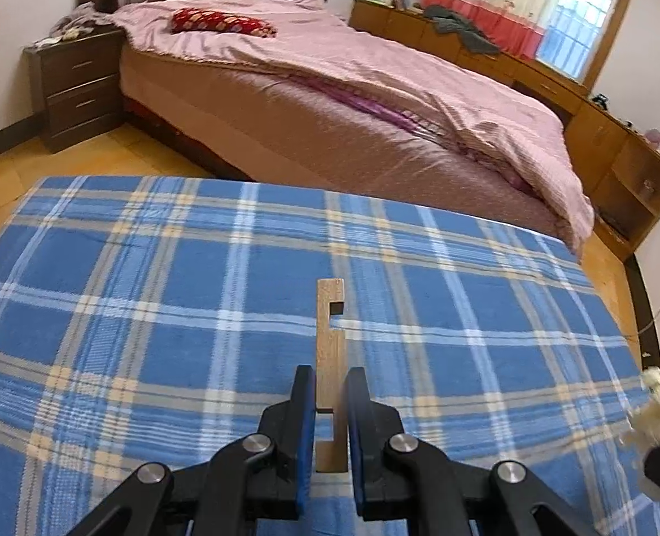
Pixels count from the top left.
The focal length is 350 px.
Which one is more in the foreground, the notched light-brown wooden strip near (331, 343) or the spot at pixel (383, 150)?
The notched light-brown wooden strip near (331, 343), it seems.
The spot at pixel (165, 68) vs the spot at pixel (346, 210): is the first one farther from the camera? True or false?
True.
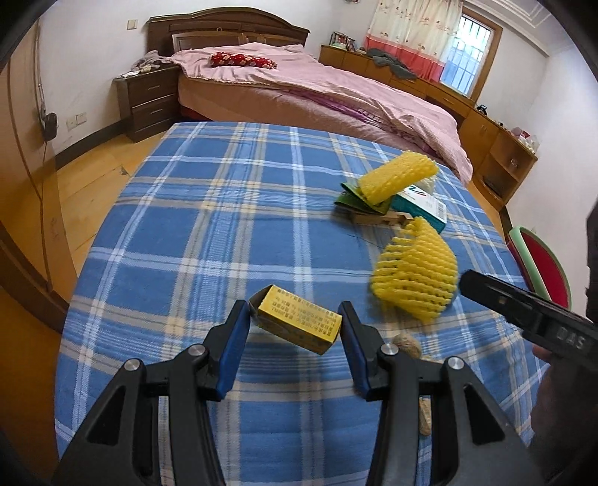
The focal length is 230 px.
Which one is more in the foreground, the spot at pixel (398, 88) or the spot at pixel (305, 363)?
The spot at pixel (305, 363), it seems.
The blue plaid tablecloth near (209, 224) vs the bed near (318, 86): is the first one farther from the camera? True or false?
False.
